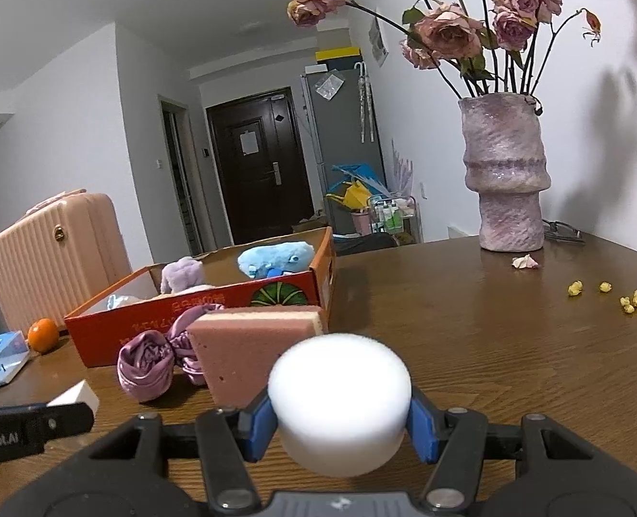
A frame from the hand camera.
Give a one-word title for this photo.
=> Tabletop
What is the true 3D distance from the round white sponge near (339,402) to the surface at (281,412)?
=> 2.1 centimetres.
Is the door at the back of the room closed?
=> Yes, it's closed.
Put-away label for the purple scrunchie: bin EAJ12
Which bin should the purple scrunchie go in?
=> bin EAJ12
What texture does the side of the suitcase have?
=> vertical ridges
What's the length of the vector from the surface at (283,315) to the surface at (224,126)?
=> 494.8 centimetres.
